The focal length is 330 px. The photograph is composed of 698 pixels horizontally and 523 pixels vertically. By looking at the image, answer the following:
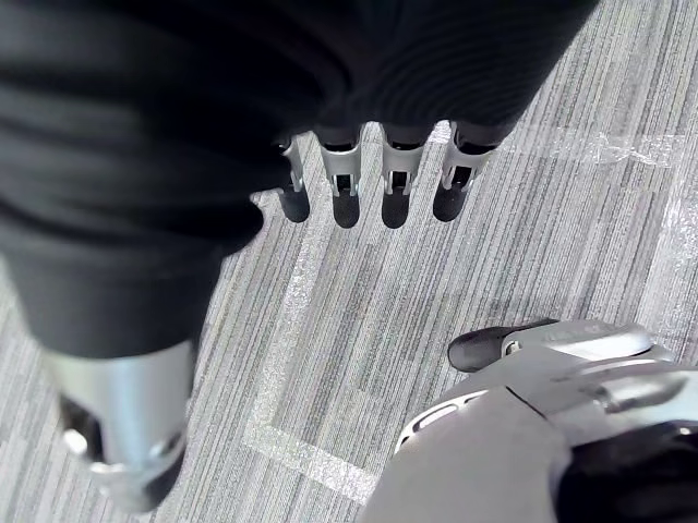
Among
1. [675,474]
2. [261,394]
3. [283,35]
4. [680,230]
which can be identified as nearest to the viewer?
[283,35]

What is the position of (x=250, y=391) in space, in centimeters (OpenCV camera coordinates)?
(-17.6, 23.0, 64.4)

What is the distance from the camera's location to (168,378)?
7.0 cm

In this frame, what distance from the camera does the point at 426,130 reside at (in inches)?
4.45

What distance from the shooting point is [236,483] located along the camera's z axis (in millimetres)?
633

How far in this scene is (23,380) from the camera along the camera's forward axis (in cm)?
82.2

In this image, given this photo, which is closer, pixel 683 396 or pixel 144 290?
pixel 144 290

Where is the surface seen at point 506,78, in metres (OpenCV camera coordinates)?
(0.034, -0.040, 0.068)

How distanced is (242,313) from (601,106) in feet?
2.338

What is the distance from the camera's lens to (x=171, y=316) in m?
0.066

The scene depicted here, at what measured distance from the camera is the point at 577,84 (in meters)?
0.525

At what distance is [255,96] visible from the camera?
0.052 metres

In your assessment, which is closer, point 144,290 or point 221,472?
point 144,290

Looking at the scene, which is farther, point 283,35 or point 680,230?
point 680,230

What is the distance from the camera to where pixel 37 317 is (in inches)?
2.38

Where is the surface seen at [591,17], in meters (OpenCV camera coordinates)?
(0.410, -0.418, 0.527)

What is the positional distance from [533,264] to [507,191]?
4.95 inches

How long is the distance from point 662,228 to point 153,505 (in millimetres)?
660

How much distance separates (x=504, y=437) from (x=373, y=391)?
17.78 inches

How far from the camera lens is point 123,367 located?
6.4 cm

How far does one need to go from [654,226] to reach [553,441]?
1.734 ft

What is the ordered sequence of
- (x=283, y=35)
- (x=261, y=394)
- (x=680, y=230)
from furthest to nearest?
(x=261, y=394) > (x=680, y=230) > (x=283, y=35)

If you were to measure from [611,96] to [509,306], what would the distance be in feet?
1.196
